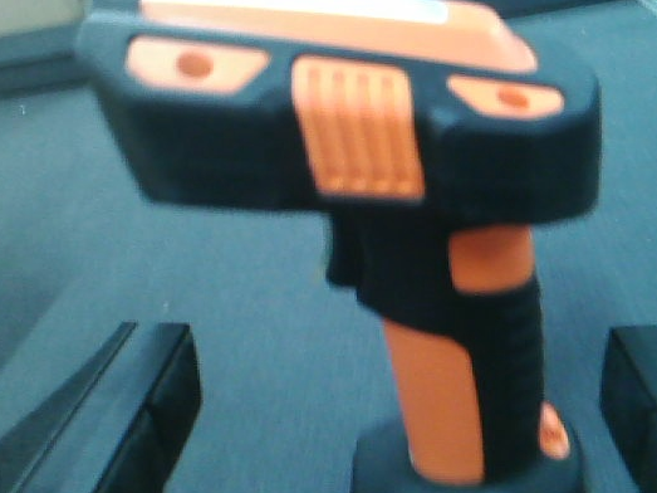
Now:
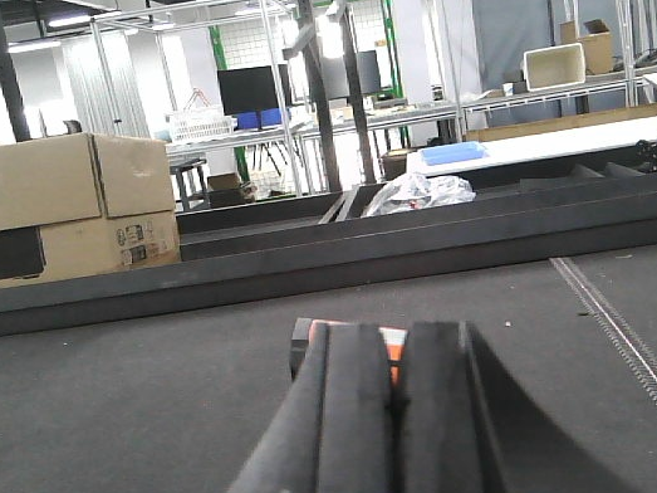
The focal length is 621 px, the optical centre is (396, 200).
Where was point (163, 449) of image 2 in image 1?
[107, 234]
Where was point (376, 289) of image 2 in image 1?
hidden
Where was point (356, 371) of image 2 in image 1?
moved
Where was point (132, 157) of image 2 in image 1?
out of view
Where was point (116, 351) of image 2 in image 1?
[76, 118]
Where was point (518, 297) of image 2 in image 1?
[592, 42]
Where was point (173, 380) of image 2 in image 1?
hidden
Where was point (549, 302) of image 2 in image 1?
[638, 46]
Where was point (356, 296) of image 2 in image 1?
hidden
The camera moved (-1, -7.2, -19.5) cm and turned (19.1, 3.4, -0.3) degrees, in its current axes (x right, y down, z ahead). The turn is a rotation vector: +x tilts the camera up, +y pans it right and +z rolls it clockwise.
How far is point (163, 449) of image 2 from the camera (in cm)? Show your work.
In image 1: (107, 234)
Lens distortion: small
With the camera's turn undone = (107, 234) rotated by (-19.1, -3.4, 0.3) degrees = (34, 457)
Shift in x = 34 - 163 = -129 px
Pixels from centre = 34 - 396 = -362 px
Depth = (focal length * move right - pixels from centre * move ahead) / shift = (621 * (-1) - (-362) * (-19.5)) / (-129) = (-621 - 7059) / (-129) = -7680 / (-129) = 59.5 cm
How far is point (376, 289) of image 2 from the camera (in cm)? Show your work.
In image 1: hidden, so can't triangulate
Depth by eye ~ 92.4 cm
